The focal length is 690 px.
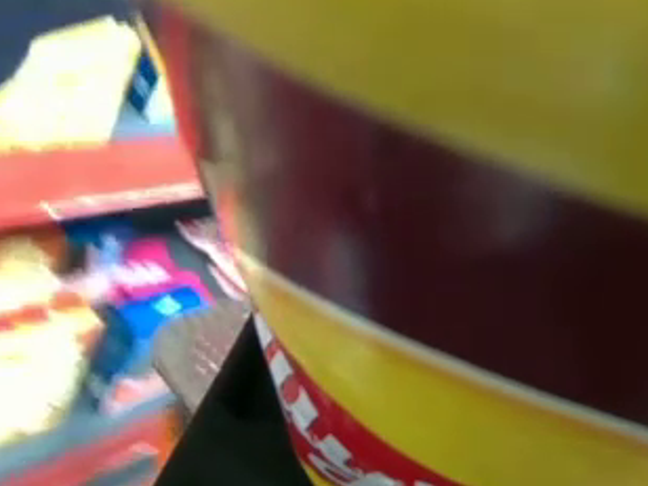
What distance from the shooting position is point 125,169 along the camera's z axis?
0.475 meters

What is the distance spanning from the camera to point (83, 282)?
0.805 metres

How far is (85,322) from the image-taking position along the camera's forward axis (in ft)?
2.308

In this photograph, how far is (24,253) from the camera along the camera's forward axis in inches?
30.27

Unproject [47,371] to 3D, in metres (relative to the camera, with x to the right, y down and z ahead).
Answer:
(-0.272, 0.128, 0.731)

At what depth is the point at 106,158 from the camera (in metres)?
0.463

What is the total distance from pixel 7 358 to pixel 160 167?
0.969 ft

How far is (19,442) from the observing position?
79.4cm

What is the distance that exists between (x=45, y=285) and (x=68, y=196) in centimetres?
34.4

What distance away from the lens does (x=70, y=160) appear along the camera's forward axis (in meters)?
0.445

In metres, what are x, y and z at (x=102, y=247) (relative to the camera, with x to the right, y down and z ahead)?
(-0.252, 0.005, 0.836)

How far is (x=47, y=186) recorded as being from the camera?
44.0 cm

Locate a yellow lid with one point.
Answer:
[606,171]
